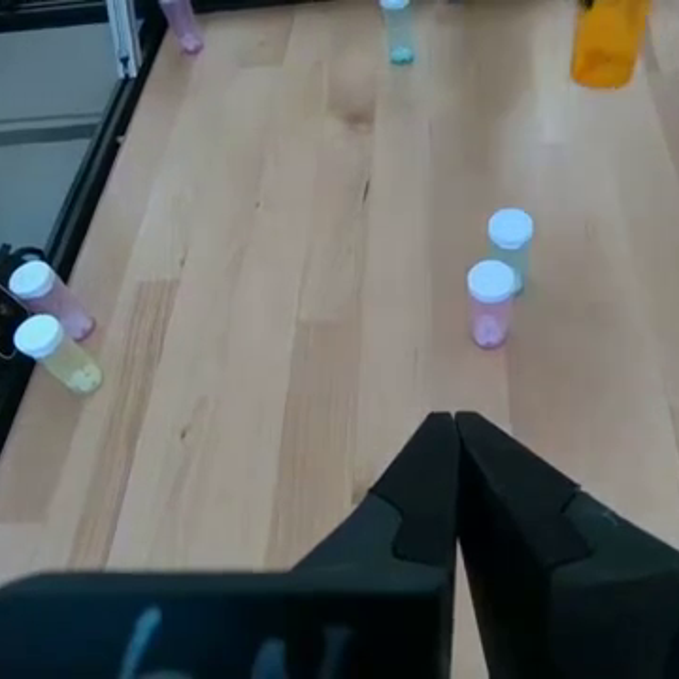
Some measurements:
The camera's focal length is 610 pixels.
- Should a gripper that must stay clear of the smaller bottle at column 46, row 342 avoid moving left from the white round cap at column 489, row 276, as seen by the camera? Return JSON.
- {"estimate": "yes"}
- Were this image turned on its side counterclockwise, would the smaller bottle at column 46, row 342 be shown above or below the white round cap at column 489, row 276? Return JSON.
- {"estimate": "below"}
